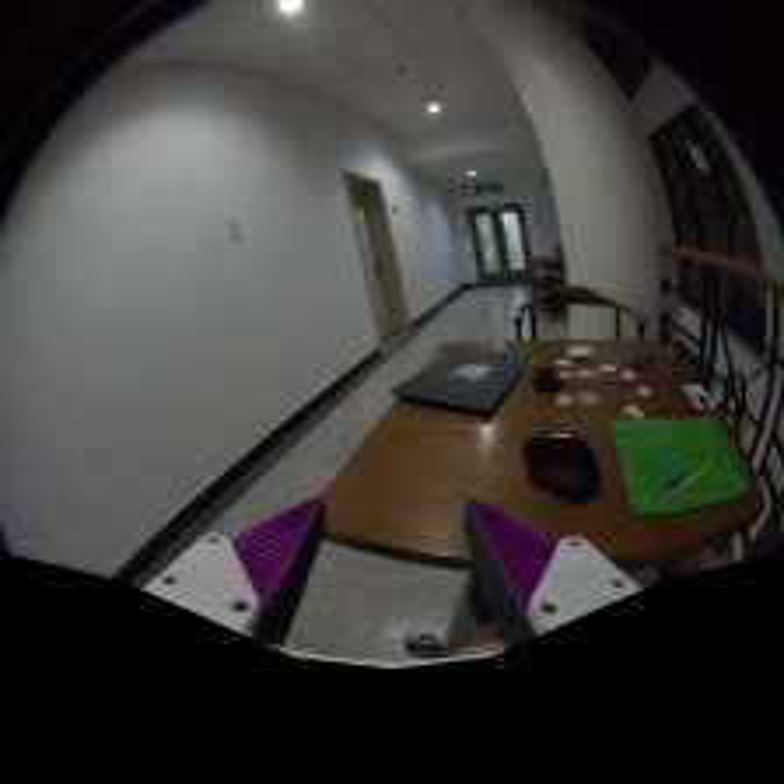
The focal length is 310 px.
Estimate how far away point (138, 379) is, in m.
1.07
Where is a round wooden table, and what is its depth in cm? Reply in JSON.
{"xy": [439, 491], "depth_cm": 37.2}
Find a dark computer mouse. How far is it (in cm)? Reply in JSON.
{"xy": [561, 460], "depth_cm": 30.5}
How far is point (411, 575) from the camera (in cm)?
95.4
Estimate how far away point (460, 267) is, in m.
6.47
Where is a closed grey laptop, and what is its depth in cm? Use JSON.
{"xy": [463, 386], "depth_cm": 61.0}
